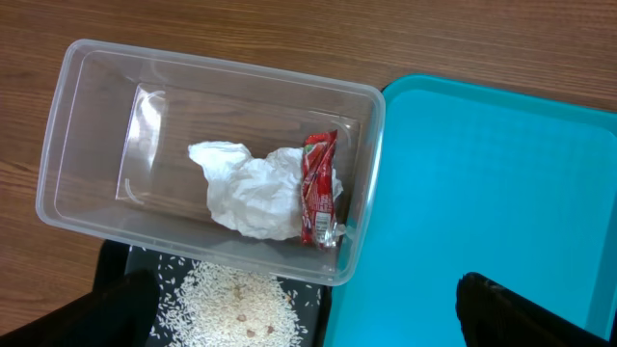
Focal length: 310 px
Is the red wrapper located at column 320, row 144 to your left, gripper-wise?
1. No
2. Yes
1.
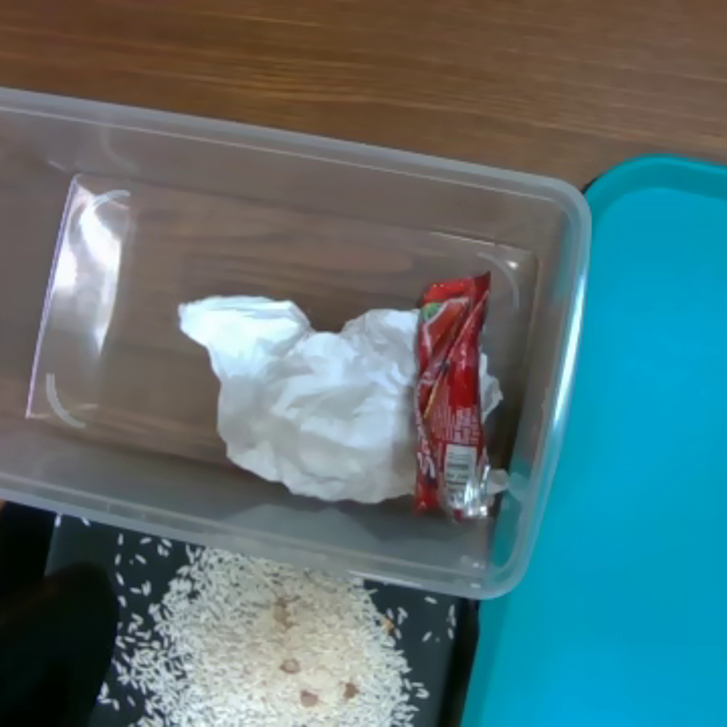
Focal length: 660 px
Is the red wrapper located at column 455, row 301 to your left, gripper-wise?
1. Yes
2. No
2.
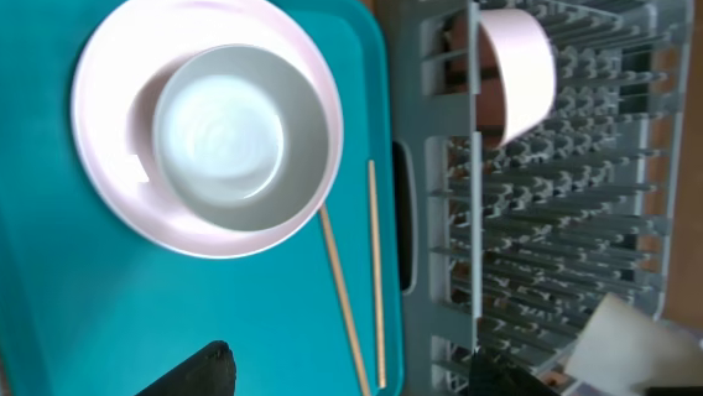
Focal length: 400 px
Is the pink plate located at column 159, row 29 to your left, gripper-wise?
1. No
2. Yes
2.
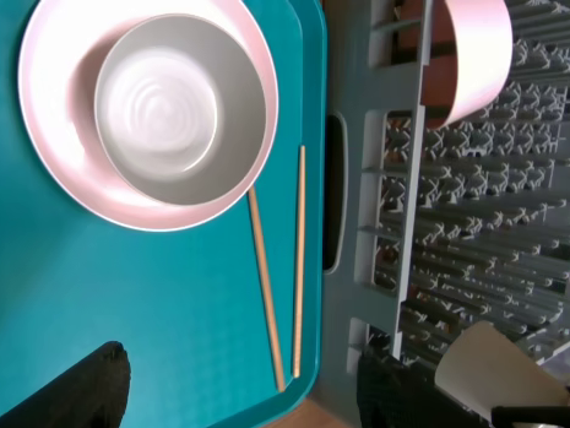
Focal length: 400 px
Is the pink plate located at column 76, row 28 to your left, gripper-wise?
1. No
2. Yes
2.
